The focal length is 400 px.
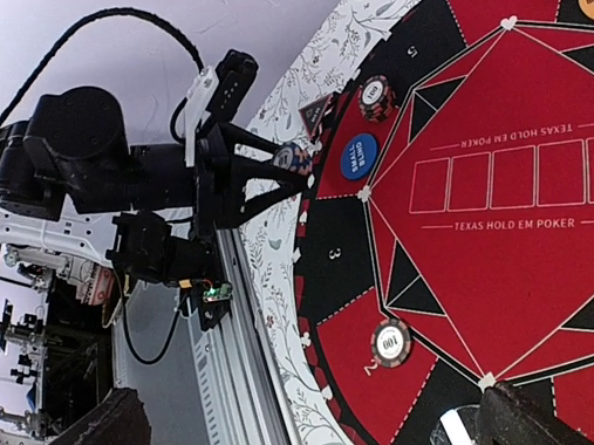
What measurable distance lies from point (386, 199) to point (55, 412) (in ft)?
12.080

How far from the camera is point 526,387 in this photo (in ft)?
0.683

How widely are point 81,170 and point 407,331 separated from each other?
0.860 feet

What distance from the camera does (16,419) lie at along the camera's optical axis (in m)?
2.172

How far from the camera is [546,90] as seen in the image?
0.244 metres

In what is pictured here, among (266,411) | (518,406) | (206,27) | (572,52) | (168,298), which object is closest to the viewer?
(518,406)

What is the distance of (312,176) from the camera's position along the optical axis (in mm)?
445

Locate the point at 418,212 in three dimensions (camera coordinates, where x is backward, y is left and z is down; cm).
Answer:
(-31.6, -9.9, -0.8)

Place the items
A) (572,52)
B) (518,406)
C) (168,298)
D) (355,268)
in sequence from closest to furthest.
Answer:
(518,406)
(572,52)
(355,268)
(168,298)

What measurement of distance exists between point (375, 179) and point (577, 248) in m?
0.196

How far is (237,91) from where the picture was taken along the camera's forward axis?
0.947ft

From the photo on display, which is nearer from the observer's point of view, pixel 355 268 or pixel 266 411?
pixel 355 268

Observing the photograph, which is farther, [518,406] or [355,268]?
[355,268]

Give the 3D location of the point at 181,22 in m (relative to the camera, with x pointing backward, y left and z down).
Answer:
(-0.531, 0.176, -0.298)

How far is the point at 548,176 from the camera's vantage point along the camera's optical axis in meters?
0.232

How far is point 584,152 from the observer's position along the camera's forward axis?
21.4cm

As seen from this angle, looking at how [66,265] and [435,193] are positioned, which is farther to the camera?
[66,265]

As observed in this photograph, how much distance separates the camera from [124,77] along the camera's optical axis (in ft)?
1.853

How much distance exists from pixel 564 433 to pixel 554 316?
0.593ft

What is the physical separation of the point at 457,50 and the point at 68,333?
3813 millimetres

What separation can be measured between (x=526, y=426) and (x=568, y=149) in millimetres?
223

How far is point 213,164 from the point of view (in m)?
0.309

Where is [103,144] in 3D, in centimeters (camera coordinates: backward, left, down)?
(-23.3, 12.4, -4.9)
